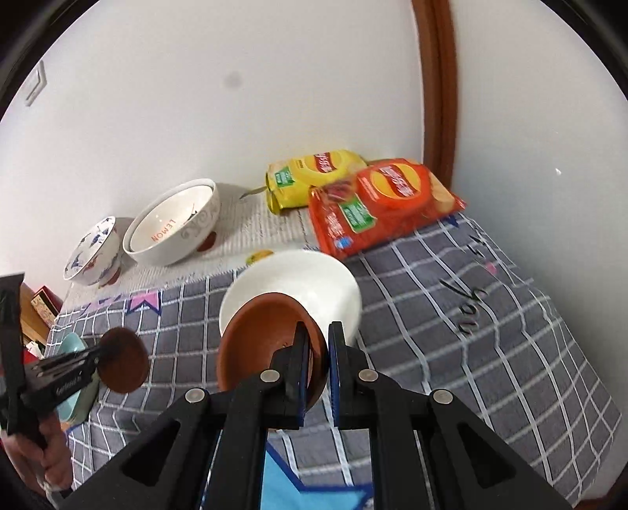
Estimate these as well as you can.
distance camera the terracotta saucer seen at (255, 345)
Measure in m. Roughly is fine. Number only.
0.12

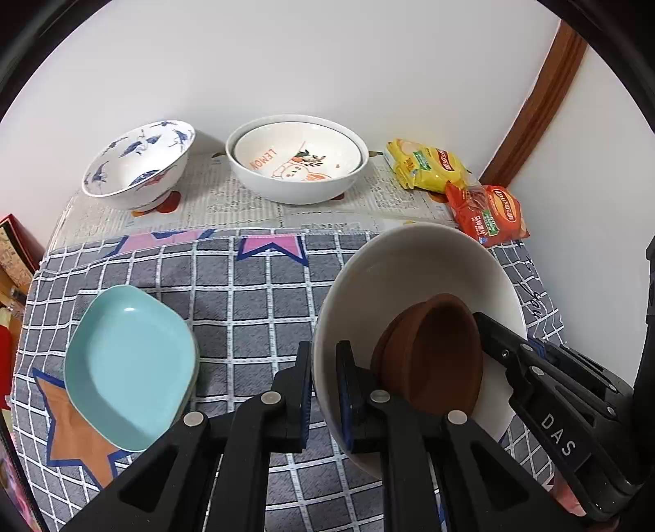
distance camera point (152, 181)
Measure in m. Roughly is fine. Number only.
0.23

